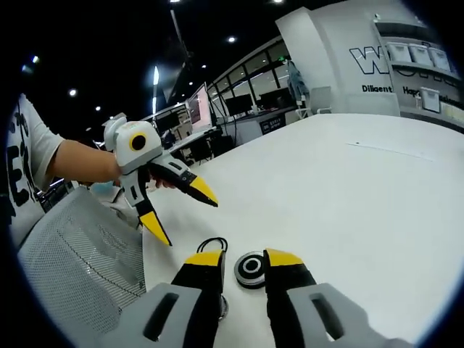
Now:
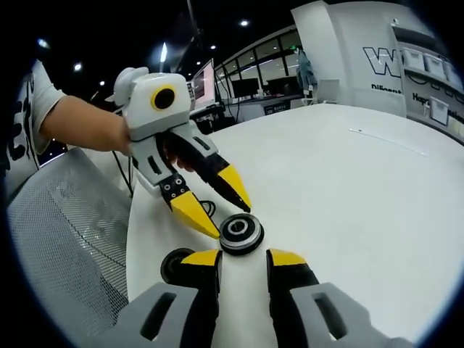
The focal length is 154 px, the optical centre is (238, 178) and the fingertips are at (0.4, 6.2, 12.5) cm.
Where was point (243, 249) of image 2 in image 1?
[257, 284]
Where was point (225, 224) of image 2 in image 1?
[240, 262]
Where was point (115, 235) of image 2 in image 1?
[131, 269]
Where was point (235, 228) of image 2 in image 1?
[249, 266]
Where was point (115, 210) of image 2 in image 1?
[127, 245]
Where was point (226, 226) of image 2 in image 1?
[241, 264]
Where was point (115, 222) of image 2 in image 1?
[129, 257]
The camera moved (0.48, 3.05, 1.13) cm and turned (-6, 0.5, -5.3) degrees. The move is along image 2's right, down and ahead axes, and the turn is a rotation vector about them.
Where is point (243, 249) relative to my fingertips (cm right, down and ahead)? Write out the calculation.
In image 1: (257, 284)
Lens distortion: too large to triangulate
Depth ≈ 12.6 cm
Right of the camera ≈ 0.4 cm
Down from the camera ≈ 6.3 cm
From the fingertips = (right, down, depth) - fingertips = (0.4, 6.3, 12.6) - (0.4, 6.2, 12.5) = (0.0, 0.1, 0.1) cm
Between the fingers? yes
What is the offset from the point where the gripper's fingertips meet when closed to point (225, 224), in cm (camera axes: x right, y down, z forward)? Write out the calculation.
In image 1: (240, 262)
Lens distortion: too large to triangulate
Depth ≈ 15.0 cm
Right of the camera = (x - centre x) · depth / focal length = (225 - 238) · 15.0 / 154 = -1.3 cm
Down from the camera = (y - centre y) · depth / focal length = (224 - 178) · 15.0 / 154 = 4.5 cm
From the fingertips = (right, down, depth) - fingertips = (-1.3, 4.5, 15.0) - (0.4, 6.2, 12.5) = (-1.7, -1.7, 2.5) cm
Between the fingers? no
